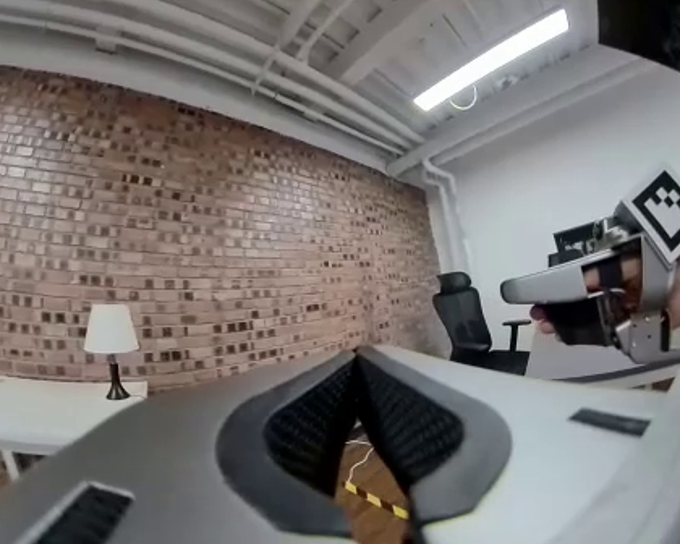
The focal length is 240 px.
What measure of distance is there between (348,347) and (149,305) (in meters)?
1.290

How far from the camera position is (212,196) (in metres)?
1.250

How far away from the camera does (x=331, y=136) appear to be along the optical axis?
196.0cm

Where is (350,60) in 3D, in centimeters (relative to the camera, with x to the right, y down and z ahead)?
(7.1, -143.9, 128.5)

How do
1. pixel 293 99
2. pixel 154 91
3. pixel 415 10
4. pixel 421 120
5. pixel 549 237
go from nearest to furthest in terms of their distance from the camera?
pixel 415 10, pixel 154 91, pixel 293 99, pixel 549 237, pixel 421 120

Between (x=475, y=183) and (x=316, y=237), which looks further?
(x=475, y=183)

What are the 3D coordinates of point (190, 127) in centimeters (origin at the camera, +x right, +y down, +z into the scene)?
(-91.9, -84.4, 116.5)

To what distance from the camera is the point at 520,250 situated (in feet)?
7.051

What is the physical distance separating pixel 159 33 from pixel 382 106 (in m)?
1.974

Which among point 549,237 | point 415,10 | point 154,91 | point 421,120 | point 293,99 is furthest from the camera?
point 421,120

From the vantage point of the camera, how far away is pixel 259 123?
4.871ft

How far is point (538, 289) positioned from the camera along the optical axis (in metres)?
0.181

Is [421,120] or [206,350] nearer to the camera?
[206,350]

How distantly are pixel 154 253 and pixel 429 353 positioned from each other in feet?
8.265

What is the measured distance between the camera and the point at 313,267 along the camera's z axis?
5.471ft

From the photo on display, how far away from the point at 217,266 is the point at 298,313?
1.885 ft

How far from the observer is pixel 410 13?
89.2cm

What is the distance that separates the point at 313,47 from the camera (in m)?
1.332

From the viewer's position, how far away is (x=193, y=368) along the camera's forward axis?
109.7cm

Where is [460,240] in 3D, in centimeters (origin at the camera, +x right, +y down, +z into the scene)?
(130.8, -31.5, 246.1)

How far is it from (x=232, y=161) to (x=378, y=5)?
143.6 centimetres

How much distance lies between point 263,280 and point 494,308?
2338mm

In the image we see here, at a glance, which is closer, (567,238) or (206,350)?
(206,350)
